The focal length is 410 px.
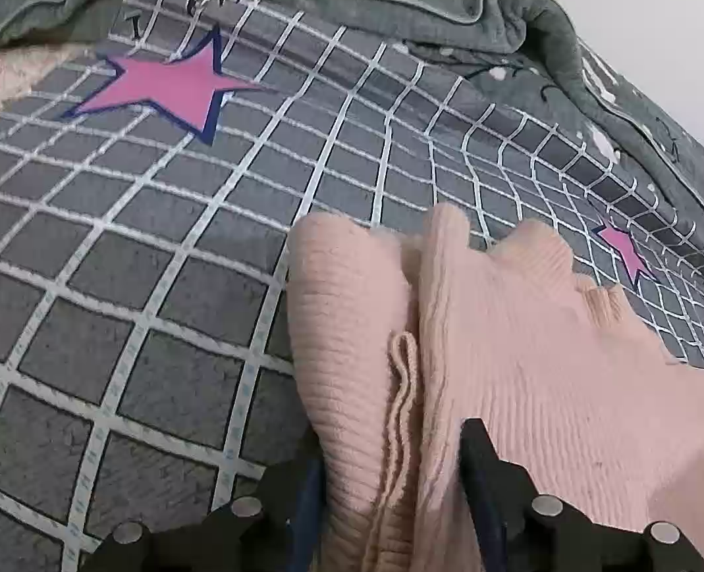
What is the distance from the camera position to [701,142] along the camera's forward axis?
64.4cm

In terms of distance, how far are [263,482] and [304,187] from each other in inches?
6.94

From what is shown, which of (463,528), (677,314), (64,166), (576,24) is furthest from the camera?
(576,24)

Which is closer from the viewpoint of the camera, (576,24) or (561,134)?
(561,134)

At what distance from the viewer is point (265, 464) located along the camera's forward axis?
4.55 inches

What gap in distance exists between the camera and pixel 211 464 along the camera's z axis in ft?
0.360

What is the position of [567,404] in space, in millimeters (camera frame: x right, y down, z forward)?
(88, 48, 145)

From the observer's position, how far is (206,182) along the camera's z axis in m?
0.200

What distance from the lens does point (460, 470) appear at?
9.7cm

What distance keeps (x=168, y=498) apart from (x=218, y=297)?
77mm

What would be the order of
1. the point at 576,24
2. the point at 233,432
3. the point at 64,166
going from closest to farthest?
the point at 233,432 → the point at 64,166 → the point at 576,24

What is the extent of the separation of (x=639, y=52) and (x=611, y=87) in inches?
11.63

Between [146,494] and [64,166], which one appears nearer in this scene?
[146,494]

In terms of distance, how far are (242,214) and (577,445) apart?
0.593 feet

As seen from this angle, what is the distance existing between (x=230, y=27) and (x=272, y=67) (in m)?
0.058

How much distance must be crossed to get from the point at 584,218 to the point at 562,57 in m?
0.207

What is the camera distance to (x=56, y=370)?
10.7cm

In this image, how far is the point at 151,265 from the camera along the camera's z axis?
14.9 cm

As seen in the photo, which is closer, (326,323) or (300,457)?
(300,457)

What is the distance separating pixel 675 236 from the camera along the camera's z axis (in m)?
0.416

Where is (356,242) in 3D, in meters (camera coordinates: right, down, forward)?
(0.001, -0.015, 0.141)

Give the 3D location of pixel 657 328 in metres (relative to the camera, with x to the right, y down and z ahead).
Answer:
(0.290, 0.034, 0.305)

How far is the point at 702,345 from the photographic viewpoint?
1.051 ft
